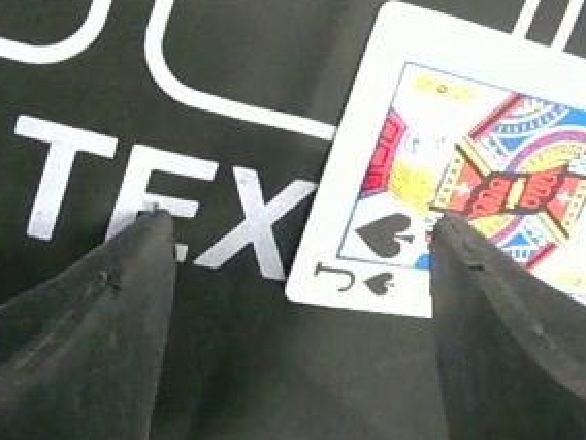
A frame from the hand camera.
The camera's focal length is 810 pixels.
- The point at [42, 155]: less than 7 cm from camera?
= no
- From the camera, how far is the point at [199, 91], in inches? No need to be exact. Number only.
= 6
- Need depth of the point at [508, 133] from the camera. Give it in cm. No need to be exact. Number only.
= 17
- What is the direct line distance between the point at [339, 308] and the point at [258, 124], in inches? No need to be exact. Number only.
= 2
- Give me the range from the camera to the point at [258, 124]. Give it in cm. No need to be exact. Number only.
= 15
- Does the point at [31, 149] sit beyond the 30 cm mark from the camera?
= no
